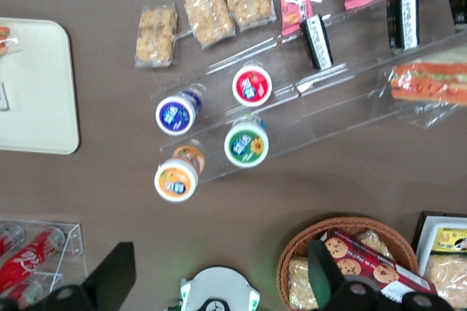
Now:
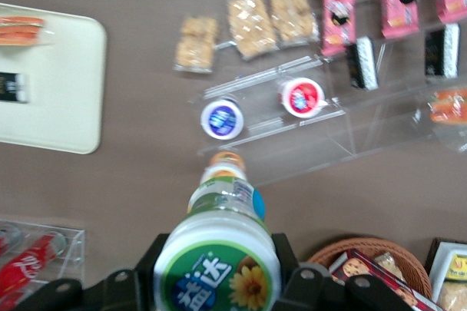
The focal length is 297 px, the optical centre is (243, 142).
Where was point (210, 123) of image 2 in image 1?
[164, 120]
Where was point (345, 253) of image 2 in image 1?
[325, 233]
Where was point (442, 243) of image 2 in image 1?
[428, 217]
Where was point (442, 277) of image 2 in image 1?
[428, 251]
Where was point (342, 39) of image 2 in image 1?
[300, 17]
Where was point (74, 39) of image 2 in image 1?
[40, 44]
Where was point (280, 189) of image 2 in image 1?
[259, 173]
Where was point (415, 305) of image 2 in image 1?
[397, 279]
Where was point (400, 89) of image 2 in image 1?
[373, 62]
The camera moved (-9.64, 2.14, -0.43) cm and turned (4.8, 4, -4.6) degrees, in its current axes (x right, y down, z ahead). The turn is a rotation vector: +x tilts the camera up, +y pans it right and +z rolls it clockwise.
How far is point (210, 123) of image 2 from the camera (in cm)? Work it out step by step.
Match in image 1: (164, 120)
Lens distortion: small
With the camera's turn undone = (164, 120) rotated by (-4.8, -4, 4.6) degrees = (143, 137)
Shift in x = 143 - 210 = -67 px
Pixels from centre = 143 - 243 = -100 px
Depth = (focal length · move right - pixels from centre · move ahead) / shift = (297 · (-9.64) - (-100) · (-0.43)) / (-67) = (-2863.08 - 43) / (-67) = -2906.08 / (-67) = 43.4 cm
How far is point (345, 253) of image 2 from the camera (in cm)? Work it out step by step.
Match in image 1: (325, 233)
Lens distortion: small
With the camera's turn undone = (325, 233) rotated by (-4.8, -4, 4.6) degrees = (297, 265)
Shift in x = 297 - 345 = -48 px
Pixels from centre = 297 - 243 = 54 px
Depth = (focal length · move right - pixels from centre · move ahead) / shift = (297 · (-9.64) - 54 · (-0.43)) / (-48) = (-2863.08 - (-23.22)) / (-48) = -2839.86 / (-48) = 59.2 cm
